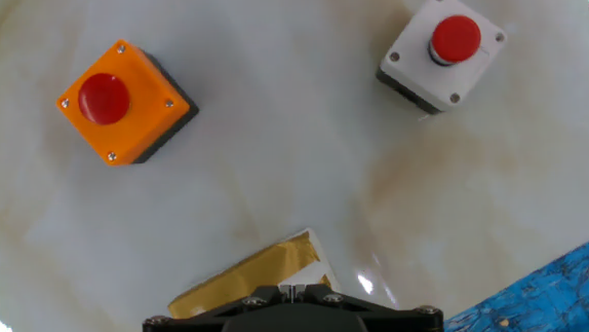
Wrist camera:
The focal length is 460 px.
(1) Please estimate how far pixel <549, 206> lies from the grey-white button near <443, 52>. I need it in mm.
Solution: 199
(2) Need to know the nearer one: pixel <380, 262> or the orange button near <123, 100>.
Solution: orange button near <123, 100>
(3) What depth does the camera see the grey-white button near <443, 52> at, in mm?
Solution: 343
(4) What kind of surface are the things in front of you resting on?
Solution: They are on a smooth, shiny, pale grey surface with brownish patches.
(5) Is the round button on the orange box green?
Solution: No, the round button on the orange box is red.
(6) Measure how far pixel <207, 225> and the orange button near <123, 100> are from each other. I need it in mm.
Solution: 147
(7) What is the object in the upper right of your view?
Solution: A red push button on a white box
